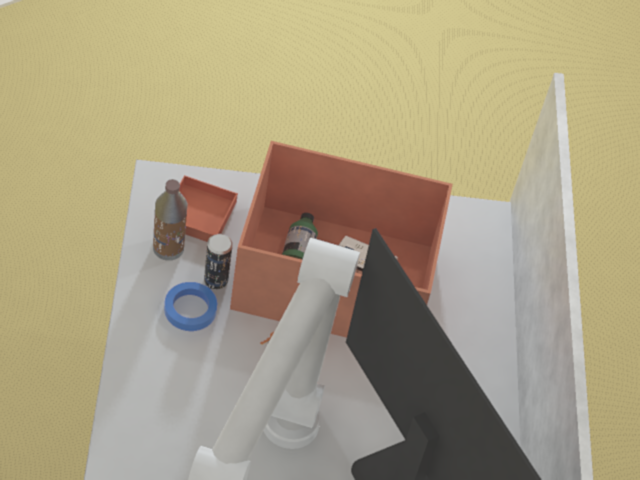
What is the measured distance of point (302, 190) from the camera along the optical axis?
3.31m

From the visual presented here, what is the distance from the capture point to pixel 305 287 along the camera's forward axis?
2781 mm

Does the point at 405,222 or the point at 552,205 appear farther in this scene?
the point at 405,222

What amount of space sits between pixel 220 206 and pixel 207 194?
4.4 cm

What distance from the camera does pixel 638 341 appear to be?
13.427 feet

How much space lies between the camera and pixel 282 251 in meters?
3.31

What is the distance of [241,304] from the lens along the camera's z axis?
10.423 ft

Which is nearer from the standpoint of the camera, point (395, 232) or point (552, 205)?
point (552, 205)

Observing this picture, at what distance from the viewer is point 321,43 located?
15.250 feet

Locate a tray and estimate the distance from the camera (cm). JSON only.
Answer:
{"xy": [206, 207], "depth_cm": 335.8}

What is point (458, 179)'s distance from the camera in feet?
14.35

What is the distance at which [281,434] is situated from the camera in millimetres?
2987

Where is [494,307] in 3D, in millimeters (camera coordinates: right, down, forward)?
(382, 148, 3287)

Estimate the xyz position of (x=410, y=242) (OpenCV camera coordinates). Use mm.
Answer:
(203, 6, 3366)

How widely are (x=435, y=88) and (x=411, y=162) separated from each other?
0.32m

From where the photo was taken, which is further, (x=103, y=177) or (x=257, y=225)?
(x=103, y=177)

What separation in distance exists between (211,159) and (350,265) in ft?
5.27

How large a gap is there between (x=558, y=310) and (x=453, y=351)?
1.214 ft
